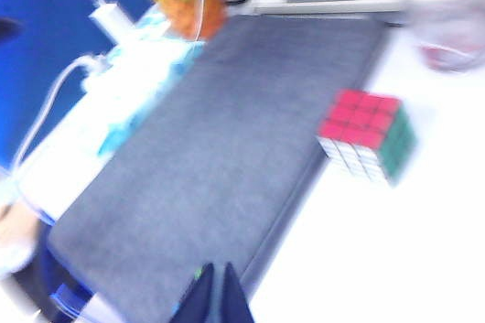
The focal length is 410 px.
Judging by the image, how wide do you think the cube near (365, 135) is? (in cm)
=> ~8.2 centimeters
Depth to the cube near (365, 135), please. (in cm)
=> ~34.5 centimeters
